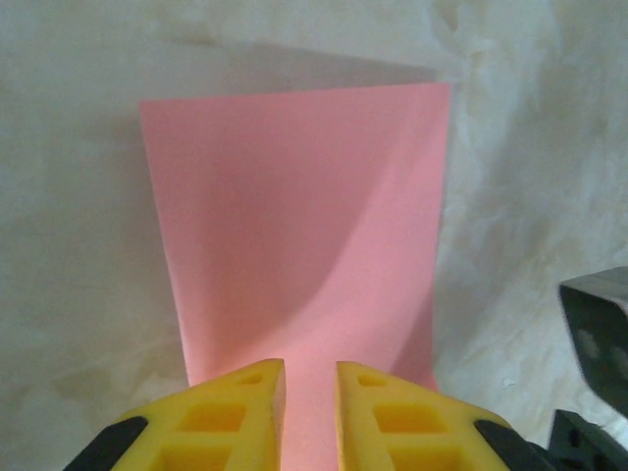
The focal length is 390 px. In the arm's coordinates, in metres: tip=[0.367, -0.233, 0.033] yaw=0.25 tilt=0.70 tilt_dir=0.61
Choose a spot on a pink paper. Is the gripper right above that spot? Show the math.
Pink paper: at (297, 200)
Where the gripper would land: (269, 349)
Offset right in the image ≈ 0.008 m
Offset up in the image ≈ 0.041 m
Image right, in the arm's axes = (cos(yaw), sin(yaw)) = (cos(0.25), sin(0.25)) = (0.969, 0.247)
Image up, in the arm's axes = (-sin(yaw), cos(yaw)) = (-0.247, 0.969)
Move = offset right × image right + offset up × image up = 0.008 × (0.969, 0.247) + 0.041 × (-0.247, 0.969) = (-0.002, 0.042) m
Target = tip + move = (0.367, -0.233) + (-0.002, 0.042) = (0.365, -0.191) m
Distance to move = √((-0.002)² + 0.042²) = 0.042 m
Lined up (within 0.02 m)? 0.042 ≥ 0.02, so no
